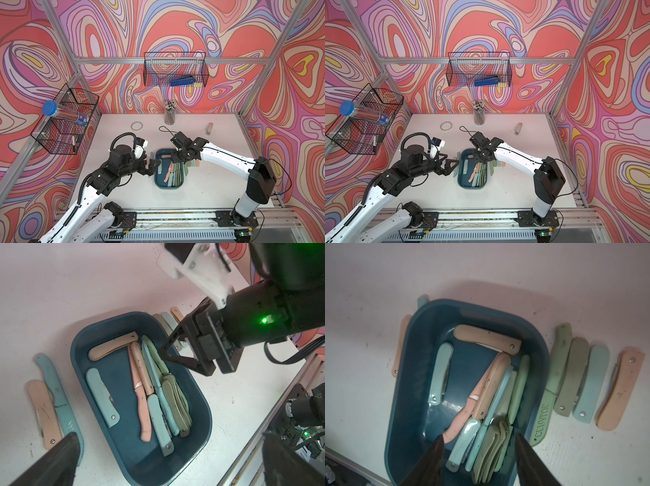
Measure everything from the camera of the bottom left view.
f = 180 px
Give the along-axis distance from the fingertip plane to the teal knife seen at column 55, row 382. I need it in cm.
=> 16.0 centimeters
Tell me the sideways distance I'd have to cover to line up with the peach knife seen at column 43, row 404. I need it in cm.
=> 17.9 centimeters left
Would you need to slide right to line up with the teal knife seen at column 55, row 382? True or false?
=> False
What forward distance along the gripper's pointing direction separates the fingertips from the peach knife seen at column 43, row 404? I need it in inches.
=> 5.3 inches
